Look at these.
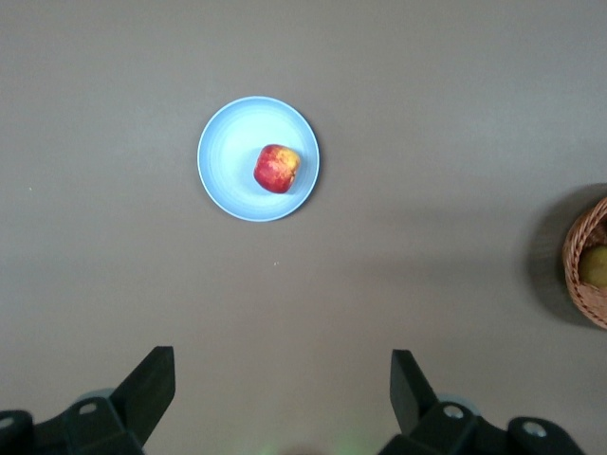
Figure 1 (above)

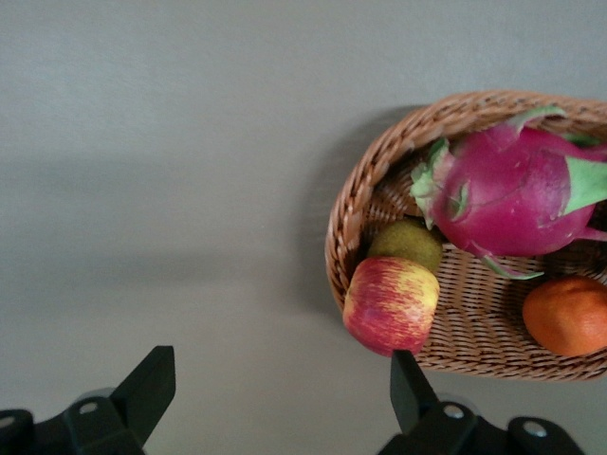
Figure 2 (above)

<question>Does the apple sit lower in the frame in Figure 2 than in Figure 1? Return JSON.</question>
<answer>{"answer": "yes"}</answer>
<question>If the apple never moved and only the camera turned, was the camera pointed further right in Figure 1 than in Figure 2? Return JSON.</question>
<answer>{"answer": "yes"}</answer>
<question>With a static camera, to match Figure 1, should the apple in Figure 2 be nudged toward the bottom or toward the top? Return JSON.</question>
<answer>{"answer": "toward the top"}</answer>
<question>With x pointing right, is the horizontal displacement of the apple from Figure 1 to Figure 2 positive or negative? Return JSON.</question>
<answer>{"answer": "positive"}</answer>
